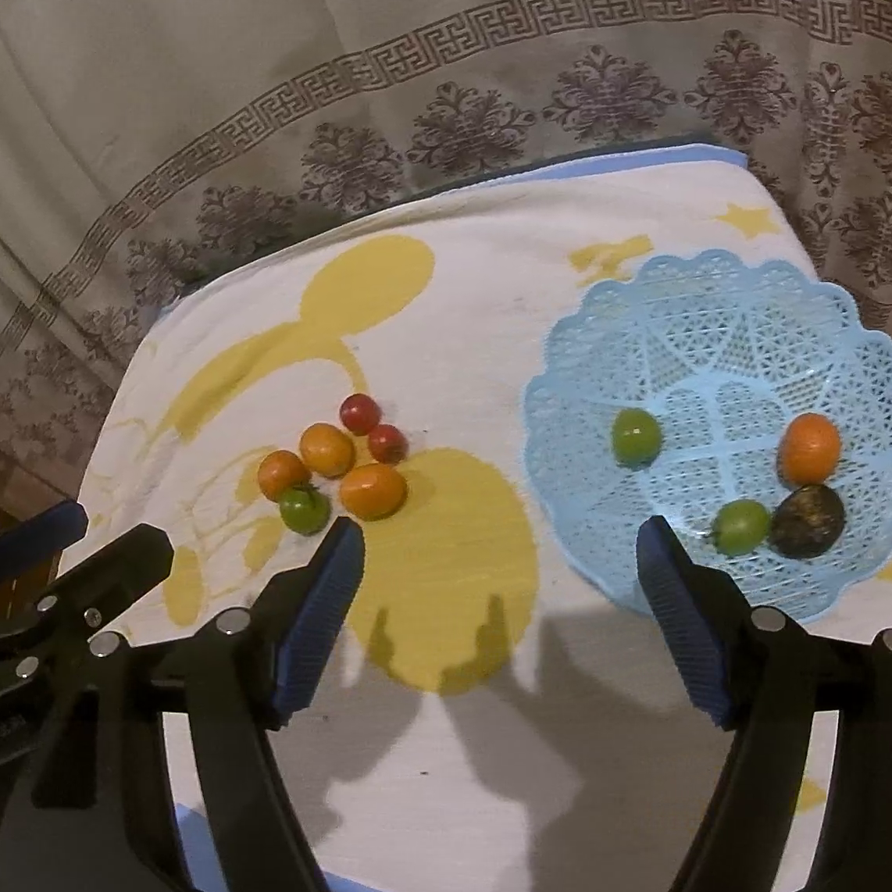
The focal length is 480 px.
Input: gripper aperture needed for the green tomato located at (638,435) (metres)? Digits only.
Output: 0.03
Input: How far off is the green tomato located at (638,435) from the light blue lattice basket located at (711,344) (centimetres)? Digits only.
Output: 9
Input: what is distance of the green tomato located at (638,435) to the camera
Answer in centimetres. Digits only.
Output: 25
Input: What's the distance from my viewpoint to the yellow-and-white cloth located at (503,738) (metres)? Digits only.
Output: 0.21
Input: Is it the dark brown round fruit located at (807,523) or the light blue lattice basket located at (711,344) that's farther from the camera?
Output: light blue lattice basket
